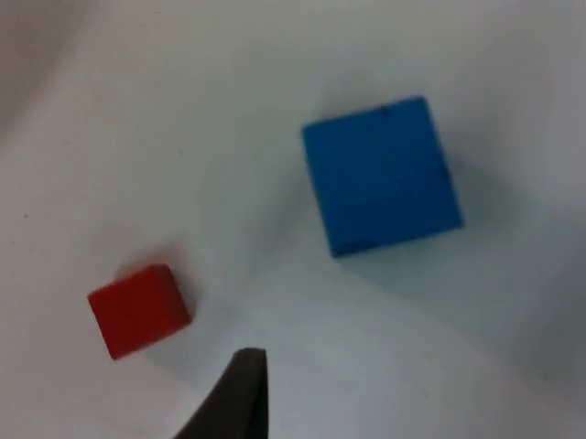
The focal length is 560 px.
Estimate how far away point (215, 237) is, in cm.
25.6
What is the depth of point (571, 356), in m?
0.245
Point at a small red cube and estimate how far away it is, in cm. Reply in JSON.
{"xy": [139, 310], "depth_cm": 22.6}
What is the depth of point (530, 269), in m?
0.250
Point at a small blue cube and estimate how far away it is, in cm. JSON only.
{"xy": [379, 171], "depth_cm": 20.7}
